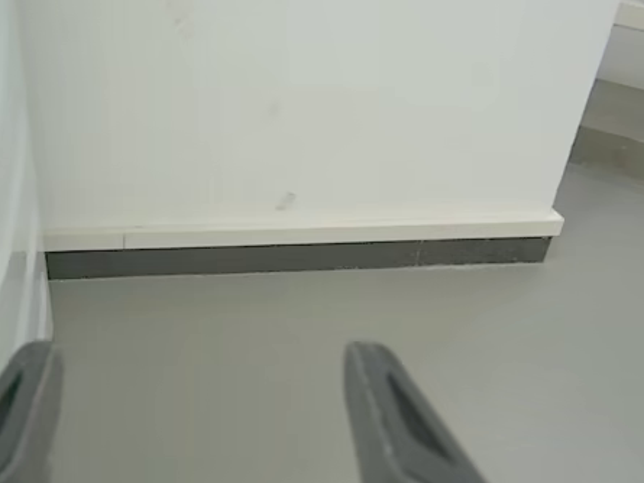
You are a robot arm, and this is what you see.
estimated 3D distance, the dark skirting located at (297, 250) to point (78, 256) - 11 inches.
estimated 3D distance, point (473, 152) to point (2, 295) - 24 inches.
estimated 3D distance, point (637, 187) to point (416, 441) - 52 inches.
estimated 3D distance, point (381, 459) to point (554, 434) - 29 inches.
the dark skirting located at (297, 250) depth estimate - 38 inches.
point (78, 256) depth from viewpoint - 35 inches.
